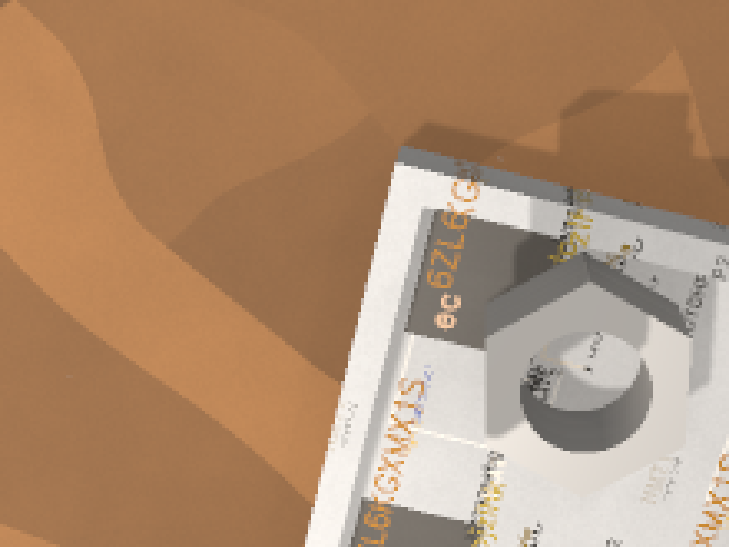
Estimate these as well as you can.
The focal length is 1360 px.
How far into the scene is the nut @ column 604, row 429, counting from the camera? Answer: About 9 inches
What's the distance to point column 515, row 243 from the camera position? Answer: About 9 inches
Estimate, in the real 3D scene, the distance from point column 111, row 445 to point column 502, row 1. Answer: About 4 inches
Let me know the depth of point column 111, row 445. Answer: About 10 inches
